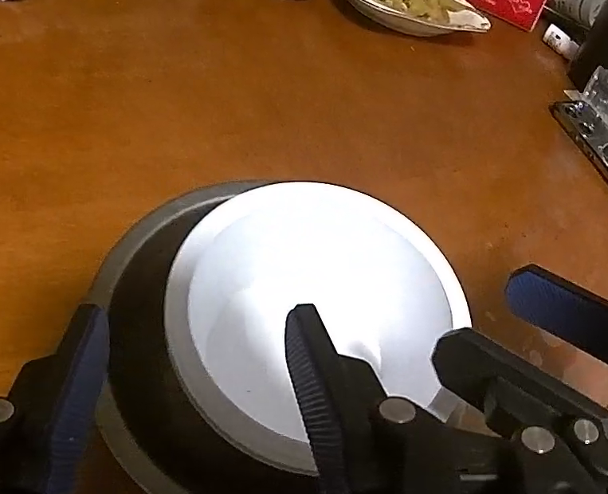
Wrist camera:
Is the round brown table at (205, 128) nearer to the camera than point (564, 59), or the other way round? The round brown table at (205, 128).
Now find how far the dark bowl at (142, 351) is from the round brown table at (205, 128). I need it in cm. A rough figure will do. 17 centimeters.
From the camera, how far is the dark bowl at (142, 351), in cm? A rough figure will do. 15 centimeters.
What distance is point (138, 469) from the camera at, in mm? 132 millimeters.
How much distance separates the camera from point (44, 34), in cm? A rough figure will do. 30 centimeters.
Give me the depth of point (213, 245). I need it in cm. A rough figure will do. 16 centimeters.
